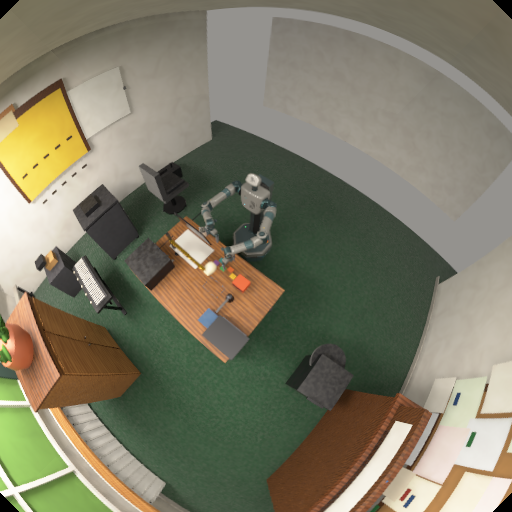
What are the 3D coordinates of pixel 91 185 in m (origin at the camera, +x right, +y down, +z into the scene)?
(-2.925, -1.253, 2.785)

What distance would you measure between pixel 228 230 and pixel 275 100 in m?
5.184

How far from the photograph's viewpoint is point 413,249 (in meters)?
3.548

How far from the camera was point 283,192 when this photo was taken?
12.800 feet

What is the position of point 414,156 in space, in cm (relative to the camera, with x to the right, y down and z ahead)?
(421.0, -264.3, 402.1)

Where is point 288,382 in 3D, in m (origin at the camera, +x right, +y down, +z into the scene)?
(0.408, 1.589, 2.291)

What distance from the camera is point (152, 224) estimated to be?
3.370m

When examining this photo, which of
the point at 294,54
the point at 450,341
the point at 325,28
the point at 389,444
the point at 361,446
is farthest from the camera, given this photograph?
the point at 294,54

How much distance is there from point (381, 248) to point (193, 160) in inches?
170.34

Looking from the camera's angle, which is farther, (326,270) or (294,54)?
(294,54)

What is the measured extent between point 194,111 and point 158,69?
138.1 centimetres

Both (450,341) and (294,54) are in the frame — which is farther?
(294,54)

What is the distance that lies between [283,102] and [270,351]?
6787 mm

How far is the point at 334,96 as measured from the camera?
169.44 inches

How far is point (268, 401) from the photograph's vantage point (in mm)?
2255

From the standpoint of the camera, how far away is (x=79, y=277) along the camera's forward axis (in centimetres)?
210.3

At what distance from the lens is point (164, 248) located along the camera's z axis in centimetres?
227.9

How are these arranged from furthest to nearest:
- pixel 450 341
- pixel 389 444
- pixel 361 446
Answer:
pixel 450 341
pixel 361 446
pixel 389 444

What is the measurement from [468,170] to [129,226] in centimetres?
757.6

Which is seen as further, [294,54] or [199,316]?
[294,54]

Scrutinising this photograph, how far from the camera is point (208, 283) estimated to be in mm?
2129

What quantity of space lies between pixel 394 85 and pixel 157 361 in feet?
23.643

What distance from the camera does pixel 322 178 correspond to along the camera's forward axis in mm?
4217
